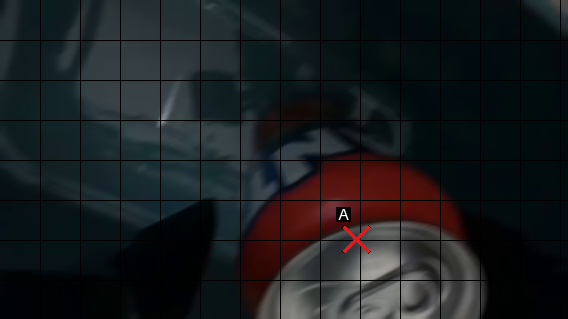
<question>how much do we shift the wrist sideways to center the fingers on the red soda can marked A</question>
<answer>Right: 5 millimetres.</answer>
